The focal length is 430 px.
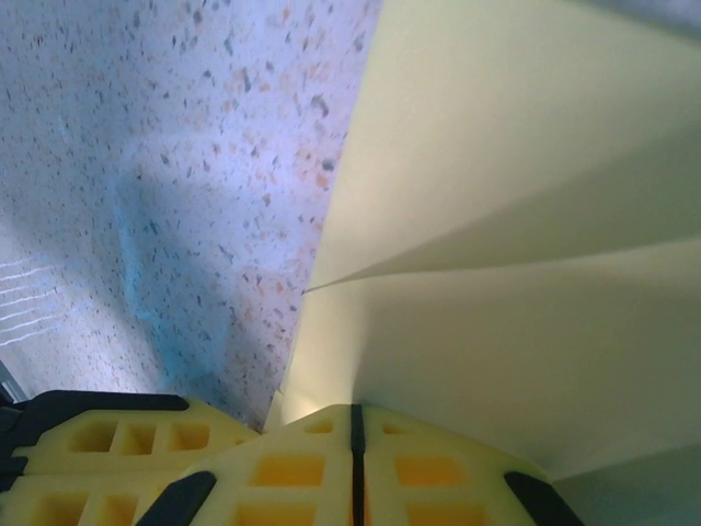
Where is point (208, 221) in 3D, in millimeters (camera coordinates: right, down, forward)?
(-38, -12, 114)

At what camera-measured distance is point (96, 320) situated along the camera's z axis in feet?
0.683

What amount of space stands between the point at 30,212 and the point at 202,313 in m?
0.175

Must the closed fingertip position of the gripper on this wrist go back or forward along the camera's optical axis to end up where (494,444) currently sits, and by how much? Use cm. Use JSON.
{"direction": "back", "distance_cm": 2.1}

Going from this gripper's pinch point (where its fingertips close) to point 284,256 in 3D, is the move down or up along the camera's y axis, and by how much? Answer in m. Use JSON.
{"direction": "up", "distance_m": 0.037}

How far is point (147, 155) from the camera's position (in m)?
0.127

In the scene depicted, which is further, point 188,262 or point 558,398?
point 188,262

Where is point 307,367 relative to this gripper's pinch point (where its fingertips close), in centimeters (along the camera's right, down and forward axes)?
(-1.2, -1.1, 1.0)

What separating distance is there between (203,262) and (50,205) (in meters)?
0.136

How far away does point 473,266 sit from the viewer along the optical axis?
0.218 ft

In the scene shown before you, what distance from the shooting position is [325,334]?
3.72 inches

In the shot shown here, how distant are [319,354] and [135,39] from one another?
0.316 ft

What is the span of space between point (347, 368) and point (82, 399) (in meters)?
0.079

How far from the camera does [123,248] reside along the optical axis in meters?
0.159

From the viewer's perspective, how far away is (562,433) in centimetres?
6.4

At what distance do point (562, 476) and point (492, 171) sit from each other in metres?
0.048

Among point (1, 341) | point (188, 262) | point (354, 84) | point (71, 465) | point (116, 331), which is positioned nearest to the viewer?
point (354, 84)

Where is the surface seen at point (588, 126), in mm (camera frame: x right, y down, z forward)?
(28, -17, 51)

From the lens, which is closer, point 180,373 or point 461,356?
point 461,356

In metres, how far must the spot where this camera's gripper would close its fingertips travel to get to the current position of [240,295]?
0.046

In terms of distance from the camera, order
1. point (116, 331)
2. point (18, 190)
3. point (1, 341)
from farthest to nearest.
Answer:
point (1, 341), point (18, 190), point (116, 331)

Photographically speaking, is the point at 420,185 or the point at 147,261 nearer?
the point at 420,185

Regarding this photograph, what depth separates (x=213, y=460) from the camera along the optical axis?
66mm

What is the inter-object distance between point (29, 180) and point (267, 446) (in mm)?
227

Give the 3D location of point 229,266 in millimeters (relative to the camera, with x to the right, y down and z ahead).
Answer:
(-32, 0, 113)

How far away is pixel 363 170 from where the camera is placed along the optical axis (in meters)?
0.075

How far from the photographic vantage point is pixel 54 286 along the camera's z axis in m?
0.246
